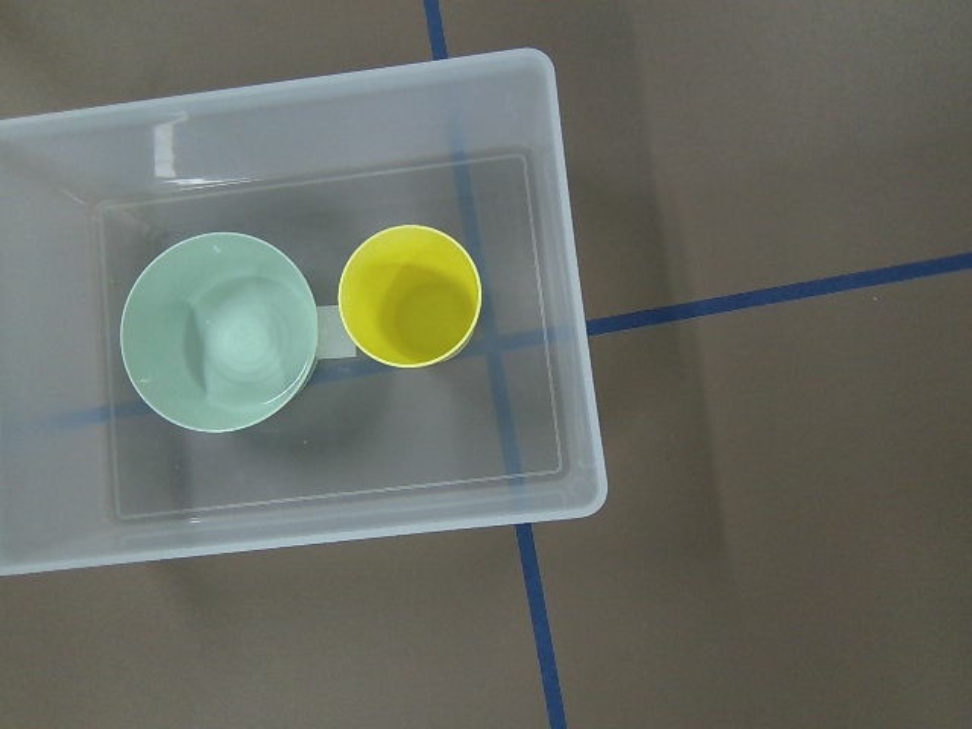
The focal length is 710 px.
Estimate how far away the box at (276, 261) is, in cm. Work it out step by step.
True size ≈ 23.9 cm
Opposite edges: (258, 85), (305, 544)
Apparent size = sqrt((305 - 258)^2 + (544 - 85)^2) = 461 px
Depth = focal length * true size / apparent size = 710 * 23.9 / 461 = 36.8 cm
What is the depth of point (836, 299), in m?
0.443
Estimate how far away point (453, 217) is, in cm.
46.2
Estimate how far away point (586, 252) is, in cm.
45.5
